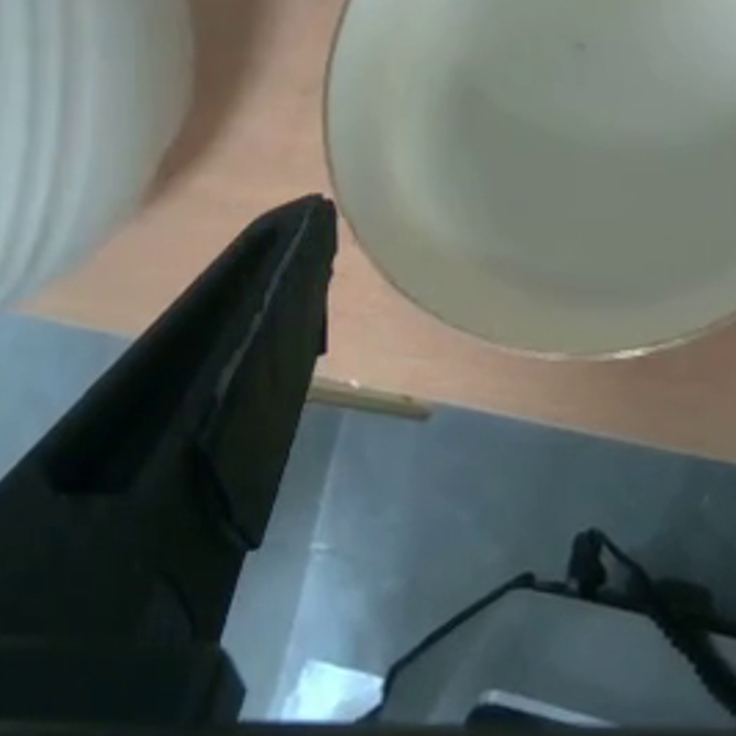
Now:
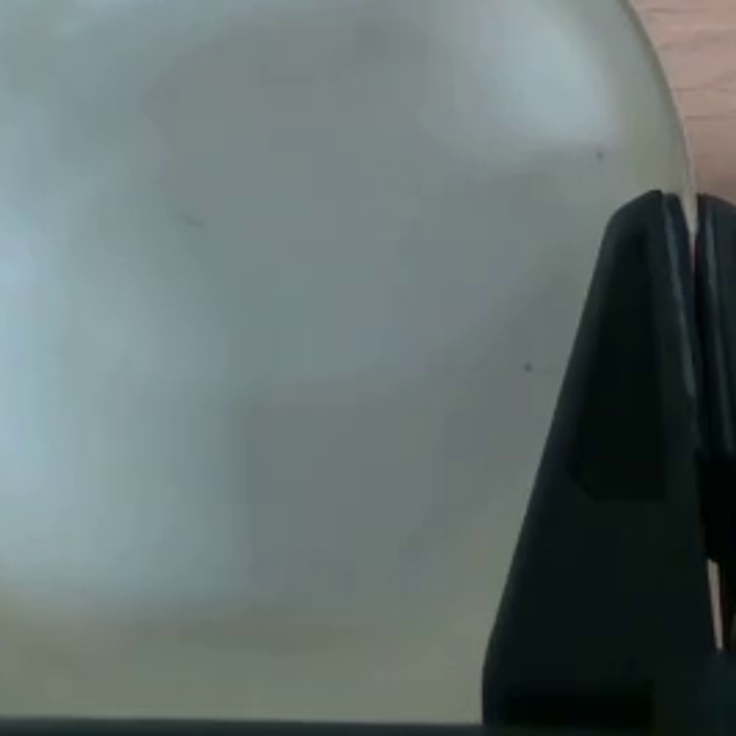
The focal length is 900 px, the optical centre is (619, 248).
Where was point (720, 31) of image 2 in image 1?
out of view
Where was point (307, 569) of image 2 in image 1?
[605, 309]
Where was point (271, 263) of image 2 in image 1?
[606, 116]
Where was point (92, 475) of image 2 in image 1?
[478, 234]
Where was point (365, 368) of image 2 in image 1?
[658, 189]
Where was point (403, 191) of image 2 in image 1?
[699, 78]
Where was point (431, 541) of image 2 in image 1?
[686, 303]
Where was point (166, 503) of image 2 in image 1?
[522, 257]
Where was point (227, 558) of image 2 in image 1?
[555, 295]
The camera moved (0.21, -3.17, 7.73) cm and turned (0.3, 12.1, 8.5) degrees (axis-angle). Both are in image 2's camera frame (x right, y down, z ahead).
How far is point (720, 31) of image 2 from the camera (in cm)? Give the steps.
In image 1: out of view, so can't triangulate
Estimated depth ~ 16.3 cm
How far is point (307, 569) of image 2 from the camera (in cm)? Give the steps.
In image 1: (605, 309)
Lens distortion: small
Without the rotation = (605, 309) rotated by (-0.3, -12.1, -8.5) degrees = (422, 331)
Shift in y = 331 - 569 = -238 px
Pixels from centre = 331 - 248 = 83 px
Depth = (focal length * move down - pixels from centre * move ahead) / shift = (900 * (-3.17) - 83 * 7.73) / (-238) = (-2853 - 641.59) / (-238) = -3494.59 / (-238) = 14.7 cm
